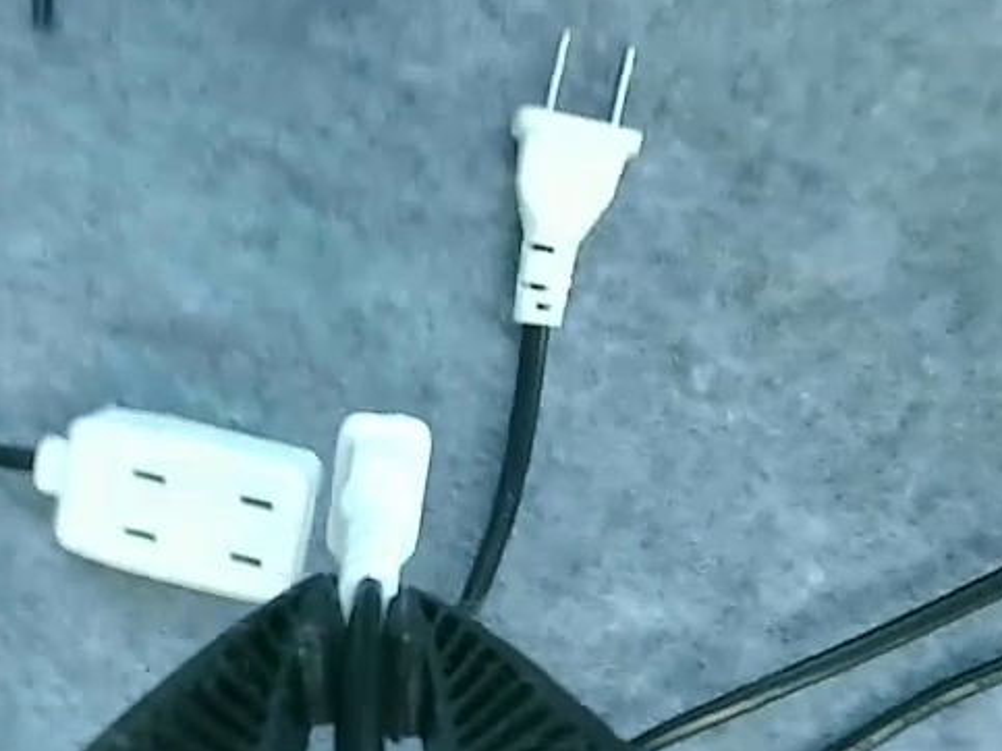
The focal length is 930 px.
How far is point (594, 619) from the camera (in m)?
0.200
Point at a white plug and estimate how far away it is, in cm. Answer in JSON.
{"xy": [173, 501], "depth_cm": 18.3}
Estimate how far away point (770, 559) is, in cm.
19.4
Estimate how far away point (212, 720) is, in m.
0.099
